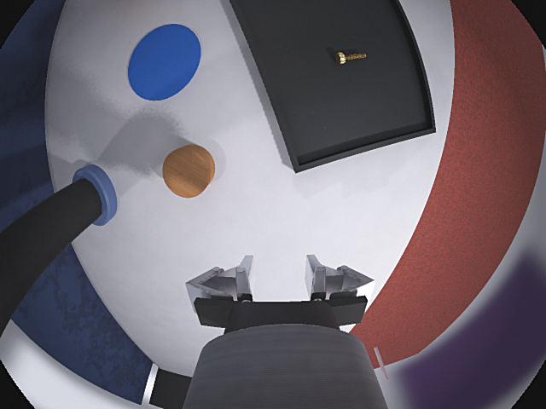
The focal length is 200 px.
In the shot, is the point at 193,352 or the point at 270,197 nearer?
the point at 270,197

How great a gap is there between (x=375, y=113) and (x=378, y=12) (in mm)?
130

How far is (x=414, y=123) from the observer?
17.6 centimetres

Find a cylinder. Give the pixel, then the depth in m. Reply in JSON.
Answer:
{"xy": [188, 170], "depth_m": 0.175}

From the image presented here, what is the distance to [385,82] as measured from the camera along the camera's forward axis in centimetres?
15.7

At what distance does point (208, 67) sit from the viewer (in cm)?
15.3

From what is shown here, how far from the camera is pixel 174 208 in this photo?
218 millimetres

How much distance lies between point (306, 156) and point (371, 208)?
110 millimetres

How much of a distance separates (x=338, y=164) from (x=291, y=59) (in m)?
0.121

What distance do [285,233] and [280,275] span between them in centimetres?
7.5

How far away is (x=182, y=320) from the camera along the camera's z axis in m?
0.330

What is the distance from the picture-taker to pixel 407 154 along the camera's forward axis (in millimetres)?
196

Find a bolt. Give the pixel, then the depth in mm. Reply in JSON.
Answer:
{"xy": [342, 58], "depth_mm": 140}

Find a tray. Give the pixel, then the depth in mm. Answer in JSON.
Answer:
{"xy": [331, 90], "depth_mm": 164}

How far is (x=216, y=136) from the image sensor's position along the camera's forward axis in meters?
0.185

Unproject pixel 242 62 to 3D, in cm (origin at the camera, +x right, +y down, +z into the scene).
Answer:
(-2.9, -13.8, 15.3)

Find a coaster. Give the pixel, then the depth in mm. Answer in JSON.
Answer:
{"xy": [164, 62], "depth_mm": 142}

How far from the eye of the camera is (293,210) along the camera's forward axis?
0.733 ft

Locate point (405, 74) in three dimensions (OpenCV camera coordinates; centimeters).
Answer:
(15.1, -14.8, 15.1)

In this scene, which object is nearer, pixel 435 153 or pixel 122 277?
pixel 435 153

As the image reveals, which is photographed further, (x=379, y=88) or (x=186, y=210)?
(x=186, y=210)
